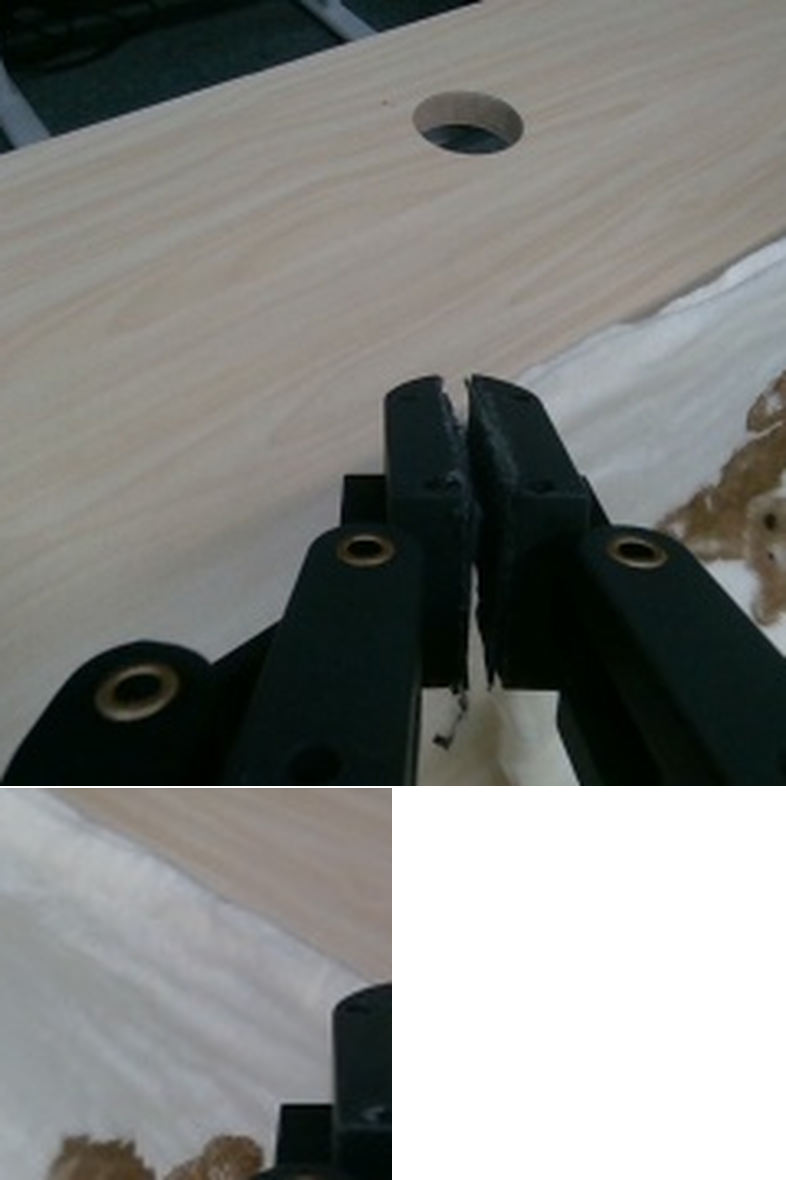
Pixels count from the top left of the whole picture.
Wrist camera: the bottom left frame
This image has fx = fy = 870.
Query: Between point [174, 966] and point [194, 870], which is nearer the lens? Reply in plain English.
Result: That's point [174, 966].
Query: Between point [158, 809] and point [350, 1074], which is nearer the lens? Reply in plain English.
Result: That's point [350, 1074].
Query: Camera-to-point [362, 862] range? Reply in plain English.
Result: 0.247 meters.
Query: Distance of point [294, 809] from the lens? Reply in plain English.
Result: Point [294, 809] sits about 0.265 meters away.
